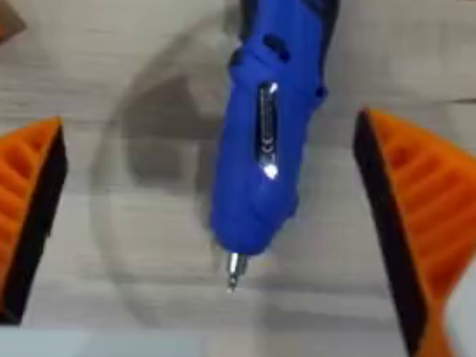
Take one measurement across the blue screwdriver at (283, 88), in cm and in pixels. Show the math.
Real span: about 5.3 cm
Opposite edges: (232, 81), (324, 95)
Apparent span = sqrt((324 - 232)^2 + (95 - 81)^2) = 93 px
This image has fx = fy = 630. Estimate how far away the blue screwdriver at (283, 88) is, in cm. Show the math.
Depth = focal length * real span / apparent span = 630 * 5.3 / 93 = 35.9 cm
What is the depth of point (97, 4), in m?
0.378
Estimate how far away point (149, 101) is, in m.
0.381
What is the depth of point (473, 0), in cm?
37.7
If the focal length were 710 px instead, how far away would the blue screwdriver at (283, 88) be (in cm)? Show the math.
Depth = focal length * real span / apparent span = 710 * 5.3 / 93 = 40.5 cm
